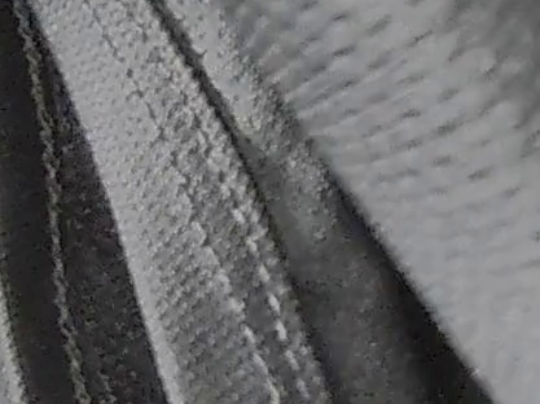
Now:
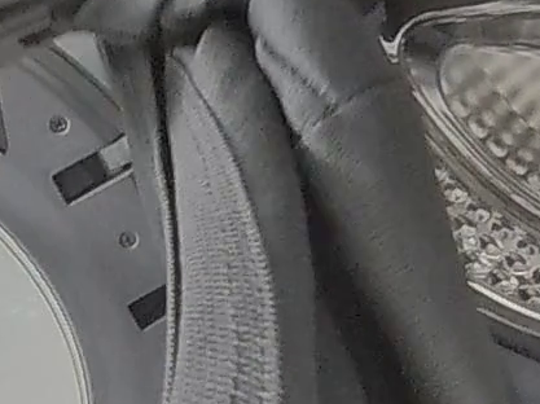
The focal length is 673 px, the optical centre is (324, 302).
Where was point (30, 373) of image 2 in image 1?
out of view
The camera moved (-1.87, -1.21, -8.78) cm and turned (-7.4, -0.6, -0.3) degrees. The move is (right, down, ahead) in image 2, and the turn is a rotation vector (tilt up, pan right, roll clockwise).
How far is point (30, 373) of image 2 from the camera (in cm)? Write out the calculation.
Same point in image 1: out of view, so can't triangulate
Depth by eye ~ 35.3 cm
